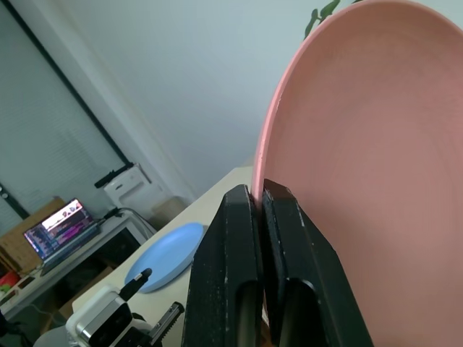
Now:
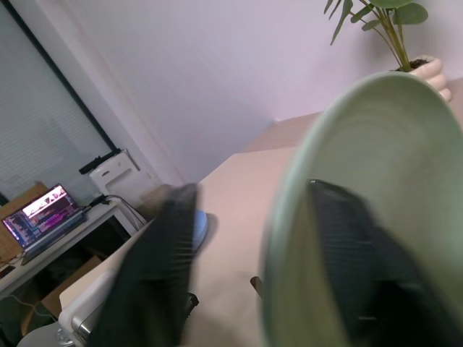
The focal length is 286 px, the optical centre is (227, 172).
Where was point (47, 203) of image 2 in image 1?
[64, 216]
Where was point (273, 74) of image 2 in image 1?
[270, 92]
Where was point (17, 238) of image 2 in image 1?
[37, 250]
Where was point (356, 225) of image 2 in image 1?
on the gripper
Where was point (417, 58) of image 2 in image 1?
hidden
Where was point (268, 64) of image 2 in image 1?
[265, 83]
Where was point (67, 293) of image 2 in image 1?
[79, 302]
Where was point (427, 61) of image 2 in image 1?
hidden
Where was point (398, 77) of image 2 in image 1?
moved
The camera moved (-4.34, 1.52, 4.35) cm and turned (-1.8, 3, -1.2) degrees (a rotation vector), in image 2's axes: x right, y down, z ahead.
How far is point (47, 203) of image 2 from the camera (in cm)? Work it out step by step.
In image 1: (64, 216)
Lens distortion: small
Corrected for the turn = (64, 216) rotated by (1.8, -3, 1.2) degrees = (43, 204)
Parallax in x = 43 − 47 = -4 px, too small to triangulate
Depth by eye ≈ 154.1 cm
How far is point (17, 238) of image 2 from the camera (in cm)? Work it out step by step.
In image 1: (37, 250)
Lens distortion: small
Corrected for the turn = (37, 250) rotated by (1.8, -3, 1.2) degrees = (15, 239)
Parallax in x = 15 − 17 = -2 px, too small to triangulate
Depth by eye ≈ 148.6 cm
